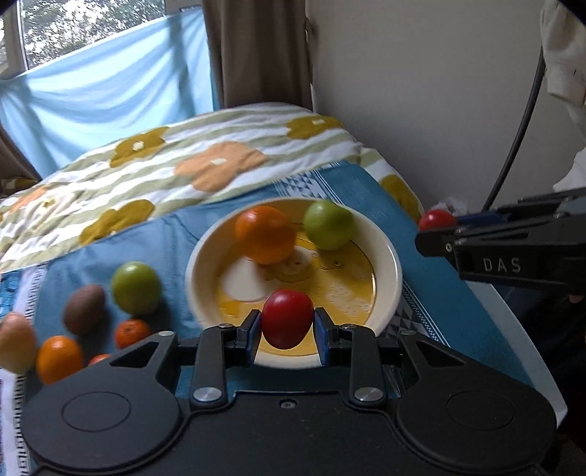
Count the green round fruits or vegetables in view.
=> Two
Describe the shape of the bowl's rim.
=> Round
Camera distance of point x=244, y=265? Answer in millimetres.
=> 291 millimeters from the camera.
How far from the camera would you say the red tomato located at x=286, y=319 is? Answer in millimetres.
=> Estimated at 135 millimeters.
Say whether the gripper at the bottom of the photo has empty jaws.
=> No, its jaws are holding a round red item.
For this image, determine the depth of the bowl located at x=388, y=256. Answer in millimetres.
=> Maybe 260 millimeters.
